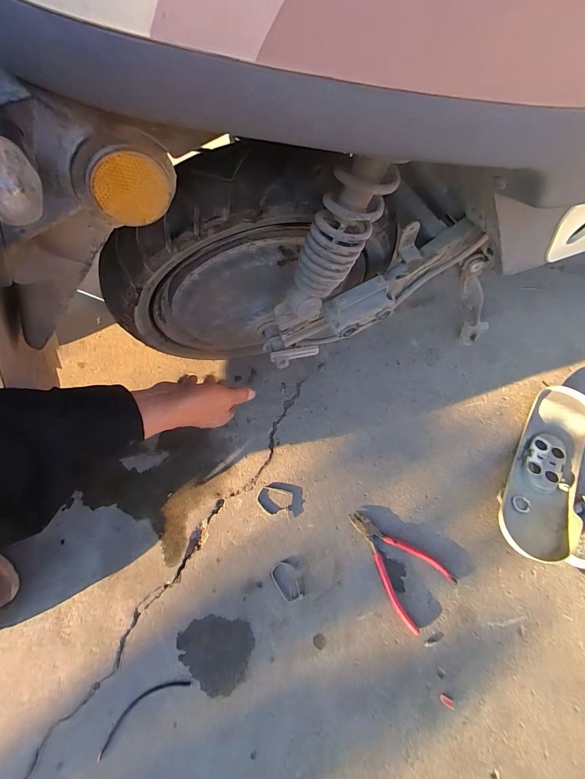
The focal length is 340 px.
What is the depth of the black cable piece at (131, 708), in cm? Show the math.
Edges: (96, 758), (191, 680)
Real span across the view ≈ 14.3 cm
Span in pixels = √((191 - 96)² + (758 - 680)²) = 123 px
Distance from the camera = focal length × real span / span in pixels = 340 × 14.3 / 123 = 39.5 cm
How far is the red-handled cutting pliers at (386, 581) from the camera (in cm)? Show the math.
Edges: (350, 514), (419, 635)
Real span across the view ≈ 18.8 cm
Span in pixels = √((419 - 350)² + (635 - 514)²) = 139 px
Distance from the camera = focal length × real span / span in pixels = 340 × 18.8 / 139 = 46.0 cm
